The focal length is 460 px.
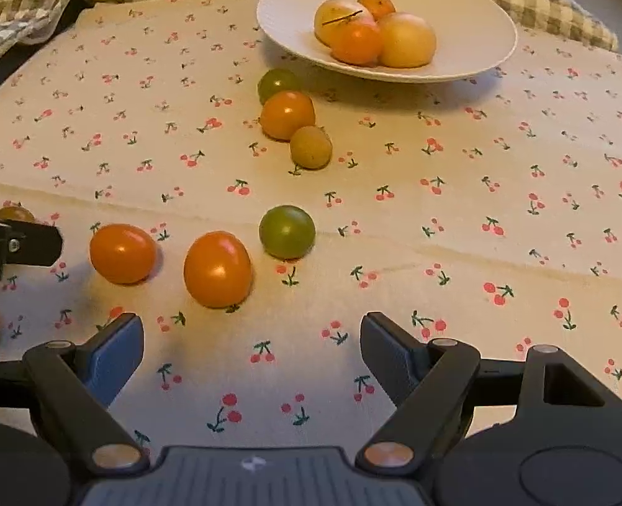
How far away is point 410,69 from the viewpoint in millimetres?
317

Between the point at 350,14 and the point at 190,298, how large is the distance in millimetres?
221

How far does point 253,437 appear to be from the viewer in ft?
0.596

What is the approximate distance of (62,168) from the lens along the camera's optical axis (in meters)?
0.282

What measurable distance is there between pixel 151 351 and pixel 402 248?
13.6 cm

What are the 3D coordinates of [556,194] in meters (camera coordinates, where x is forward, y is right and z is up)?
(0.271, 0.162, 0.034)

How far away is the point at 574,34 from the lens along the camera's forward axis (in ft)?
1.309

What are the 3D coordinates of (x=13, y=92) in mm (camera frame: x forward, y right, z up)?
(348, -275, 147)

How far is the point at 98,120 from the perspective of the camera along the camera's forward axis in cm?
31.4

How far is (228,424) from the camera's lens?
18.5cm

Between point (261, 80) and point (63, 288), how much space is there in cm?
19.4

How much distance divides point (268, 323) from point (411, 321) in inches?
2.66

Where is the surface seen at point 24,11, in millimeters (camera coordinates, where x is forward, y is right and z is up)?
(387, -311, 264)

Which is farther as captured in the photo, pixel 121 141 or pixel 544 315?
pixel 121 141

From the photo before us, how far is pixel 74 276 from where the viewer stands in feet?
0.748

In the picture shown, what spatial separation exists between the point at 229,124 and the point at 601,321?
0.875 feet

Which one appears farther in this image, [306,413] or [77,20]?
[77,20]

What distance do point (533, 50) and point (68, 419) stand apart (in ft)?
1.515

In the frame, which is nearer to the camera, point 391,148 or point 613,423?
point 613,423

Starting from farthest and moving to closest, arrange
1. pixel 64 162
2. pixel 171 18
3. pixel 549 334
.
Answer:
pixel 171 18
pixel 64 162
pixel 549 334

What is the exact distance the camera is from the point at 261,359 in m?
0.204

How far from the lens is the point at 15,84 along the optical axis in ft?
1.165

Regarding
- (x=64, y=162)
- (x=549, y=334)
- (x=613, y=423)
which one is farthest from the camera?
(x=64, y=162)
